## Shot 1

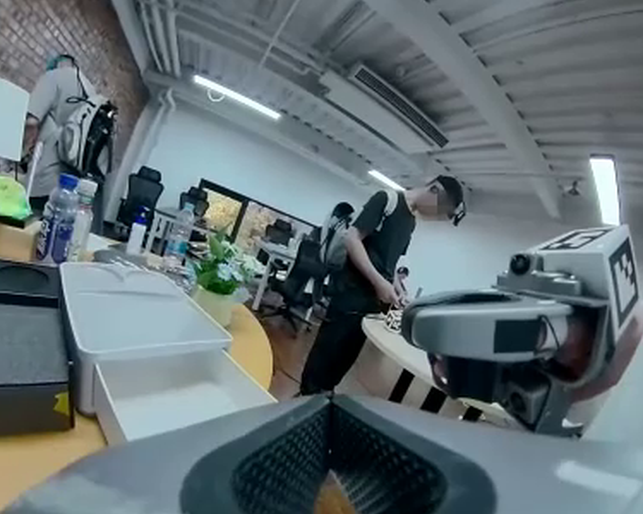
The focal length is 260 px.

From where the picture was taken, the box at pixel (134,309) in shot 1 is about 1 ft away.
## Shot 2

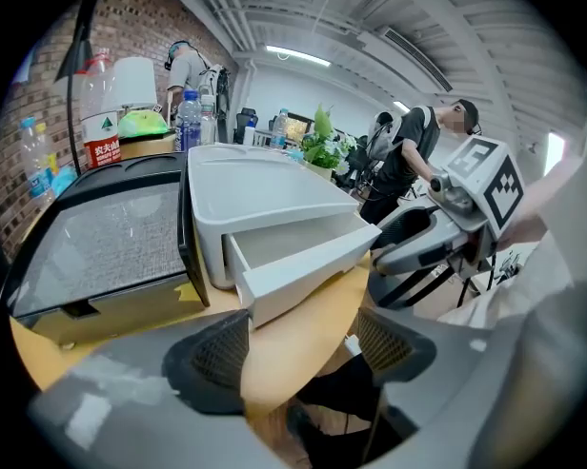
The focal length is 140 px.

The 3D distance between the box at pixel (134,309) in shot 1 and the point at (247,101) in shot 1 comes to 11 ft.
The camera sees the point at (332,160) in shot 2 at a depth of 1 ft.
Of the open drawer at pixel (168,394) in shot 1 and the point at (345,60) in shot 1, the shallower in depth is the open drawer at pixel (168,394) in shot 1.
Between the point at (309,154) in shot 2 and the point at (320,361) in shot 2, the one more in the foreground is the point at (320,361) in shot 2.
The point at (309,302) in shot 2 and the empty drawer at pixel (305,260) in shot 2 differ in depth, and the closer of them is the empty drawer at pixel (305,260) in shot 2.
